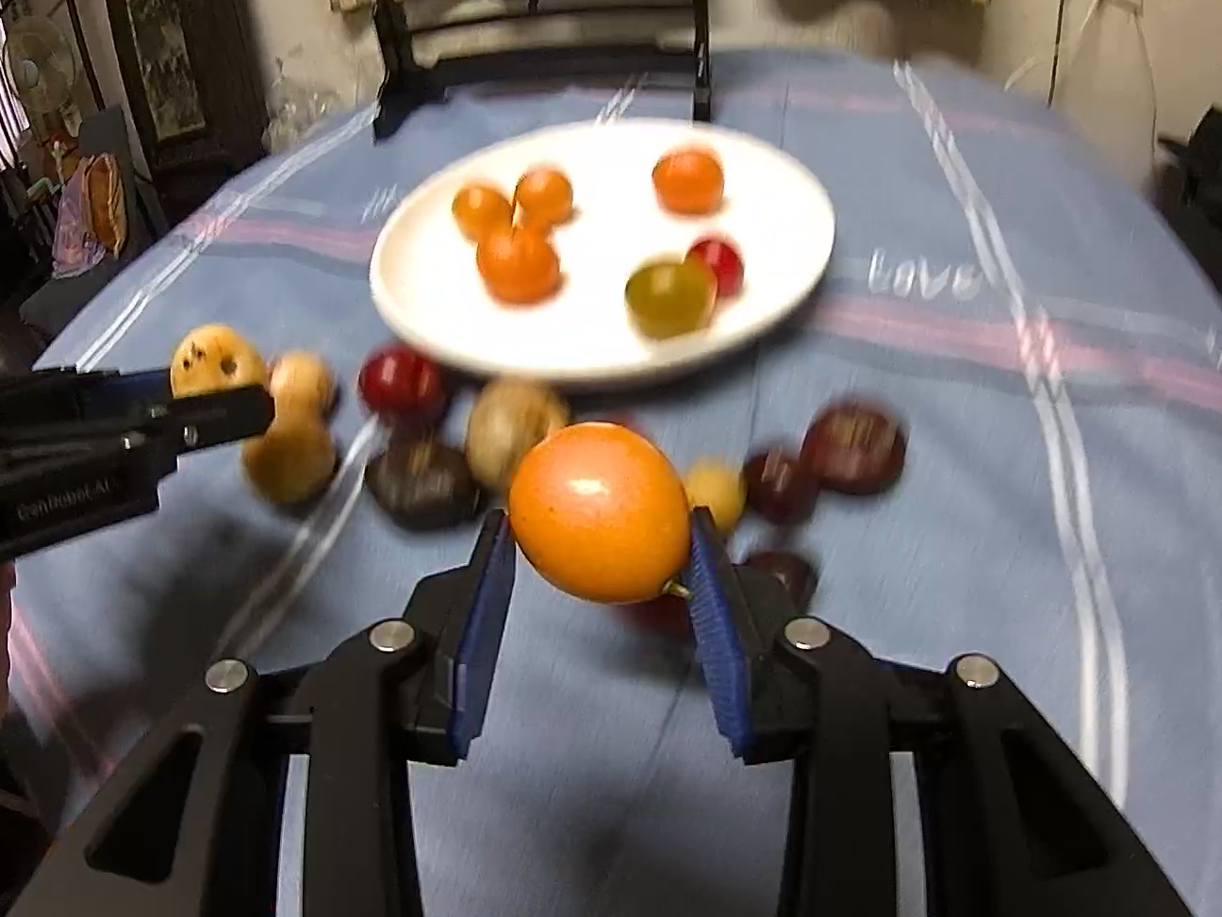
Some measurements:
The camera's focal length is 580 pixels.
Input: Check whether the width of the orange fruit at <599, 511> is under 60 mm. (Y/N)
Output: Y.
